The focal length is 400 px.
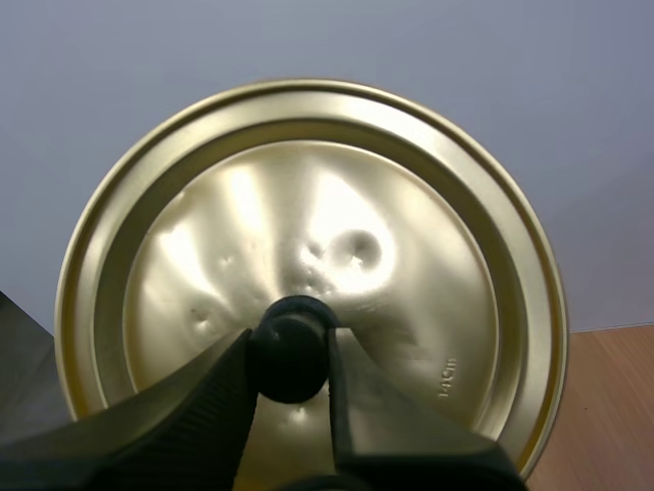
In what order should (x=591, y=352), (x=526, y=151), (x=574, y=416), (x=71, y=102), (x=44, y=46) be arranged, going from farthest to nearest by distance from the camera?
1. (x=591, y=352)
2. (x=574, y=416)
3. (x=526, y=151)
4. (x=71, y=102)
5. (x=44, y=46)

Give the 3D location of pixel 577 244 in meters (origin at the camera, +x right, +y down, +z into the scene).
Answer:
(0.269, 0.000, 0.436)

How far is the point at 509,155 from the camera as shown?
0.364 m

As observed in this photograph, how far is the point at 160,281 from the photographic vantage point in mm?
153

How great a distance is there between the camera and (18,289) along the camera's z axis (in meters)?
0.469

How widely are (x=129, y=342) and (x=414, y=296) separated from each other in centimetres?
11.2

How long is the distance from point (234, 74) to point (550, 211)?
1.084ft

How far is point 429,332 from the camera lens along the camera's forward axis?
14.4cm

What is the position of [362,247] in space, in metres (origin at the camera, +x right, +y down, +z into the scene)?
(0.010, 0.001, 0.147)

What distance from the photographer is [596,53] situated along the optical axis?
30.7cm

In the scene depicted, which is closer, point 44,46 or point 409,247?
point 409,247

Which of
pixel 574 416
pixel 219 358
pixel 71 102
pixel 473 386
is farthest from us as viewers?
pixel 574 416

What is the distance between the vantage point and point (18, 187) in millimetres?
374

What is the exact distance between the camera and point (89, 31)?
0.932 feet

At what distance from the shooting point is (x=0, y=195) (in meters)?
0.381

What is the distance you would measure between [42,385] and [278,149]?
75.00 inches

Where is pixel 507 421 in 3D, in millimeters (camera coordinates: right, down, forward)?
(60, 61, 136)

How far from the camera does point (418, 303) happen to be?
0.145 meters

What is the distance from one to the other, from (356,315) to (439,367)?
36 mm

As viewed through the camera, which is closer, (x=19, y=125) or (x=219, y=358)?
(x=219, y=358)

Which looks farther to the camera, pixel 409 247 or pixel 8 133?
pixel 8 133

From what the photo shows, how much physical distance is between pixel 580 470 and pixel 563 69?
39.6 centimetres

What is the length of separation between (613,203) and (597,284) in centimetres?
12.3
